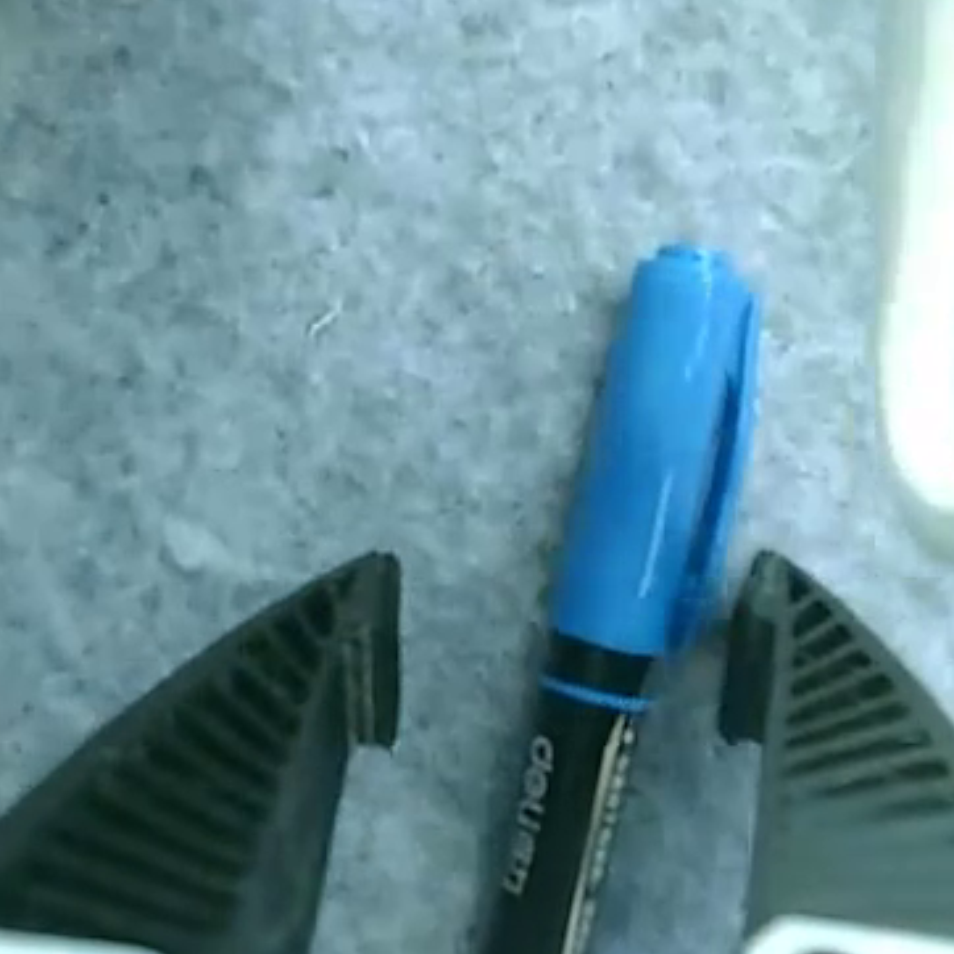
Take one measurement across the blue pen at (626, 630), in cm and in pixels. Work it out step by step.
True size ≈ 1.4 cm
Opposite edges: (551, 613), (682, 643)
Size in pixels = √((682 − 551)² + (643 − 613)²) = 134 px
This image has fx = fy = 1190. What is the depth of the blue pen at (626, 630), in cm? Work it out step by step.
Depth = focal length × true size ÷ size in pixels = 1190 × 1.4 ÷ 134 = 12.4 cm
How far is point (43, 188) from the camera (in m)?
0.14
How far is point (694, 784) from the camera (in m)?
0.13
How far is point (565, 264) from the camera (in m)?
0.14
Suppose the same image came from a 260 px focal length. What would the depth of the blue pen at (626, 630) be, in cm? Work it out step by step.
Depth = focal length × true size ÷ size in pixels = 260 × 1.4 ÷ 134 = 2.7 cm
